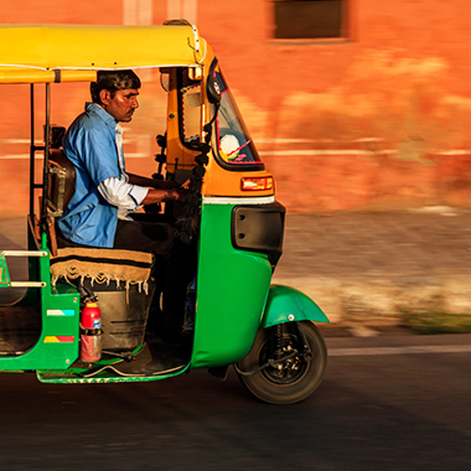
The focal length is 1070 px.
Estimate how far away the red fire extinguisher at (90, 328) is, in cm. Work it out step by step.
Opposite edges: (91, 300), (89, 363)
Actual span ≈ 28.7 cm
Span in pixels = √((91 − 89)² + (363 − 300)²) = 63 px
Distance from the camera = focal length × actual span ÷ span in pixels = 1070 × 28.7 ÷ 63 = 487.4 cm
